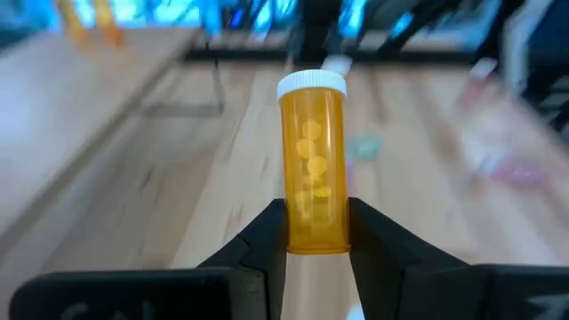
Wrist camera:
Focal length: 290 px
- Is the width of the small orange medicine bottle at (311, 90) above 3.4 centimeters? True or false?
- False.
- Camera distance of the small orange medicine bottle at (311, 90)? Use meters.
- Its depth is about 0.097 meters.
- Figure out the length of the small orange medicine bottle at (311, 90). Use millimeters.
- 60 millimeters or so.
